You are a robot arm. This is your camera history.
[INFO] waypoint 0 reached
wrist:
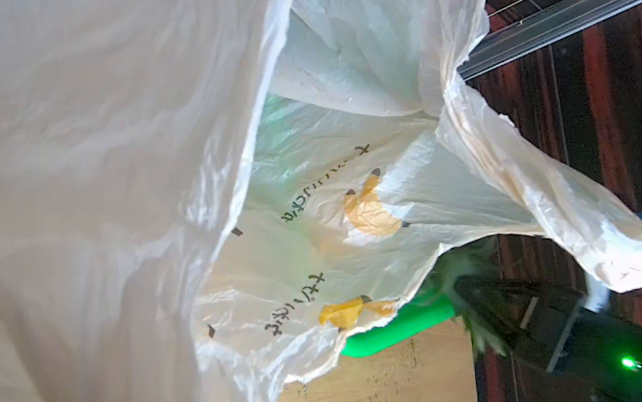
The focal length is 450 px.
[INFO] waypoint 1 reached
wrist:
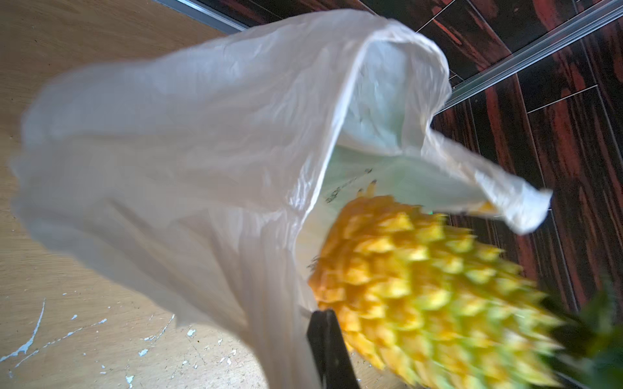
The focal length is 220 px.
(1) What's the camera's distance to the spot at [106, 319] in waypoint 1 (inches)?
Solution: 9.9 in
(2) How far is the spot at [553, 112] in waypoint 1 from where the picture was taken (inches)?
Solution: 19.5 in
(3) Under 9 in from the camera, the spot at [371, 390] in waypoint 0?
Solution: no
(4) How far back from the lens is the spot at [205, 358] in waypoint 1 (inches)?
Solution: 11.7 in
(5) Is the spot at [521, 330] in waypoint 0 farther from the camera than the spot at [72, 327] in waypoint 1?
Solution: yes
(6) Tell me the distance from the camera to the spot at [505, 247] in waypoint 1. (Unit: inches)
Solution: 21.7 in
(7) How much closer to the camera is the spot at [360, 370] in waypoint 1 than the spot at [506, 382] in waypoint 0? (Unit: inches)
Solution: 11.1 in
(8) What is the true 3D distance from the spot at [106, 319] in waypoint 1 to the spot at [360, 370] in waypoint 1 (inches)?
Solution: 16.5 in
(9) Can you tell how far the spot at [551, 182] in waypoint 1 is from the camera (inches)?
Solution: 19.4 in
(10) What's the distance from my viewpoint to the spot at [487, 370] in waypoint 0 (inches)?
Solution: 28.8 in
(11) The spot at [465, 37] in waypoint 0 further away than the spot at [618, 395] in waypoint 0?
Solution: no
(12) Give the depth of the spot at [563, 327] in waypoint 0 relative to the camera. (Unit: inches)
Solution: 14.5 in
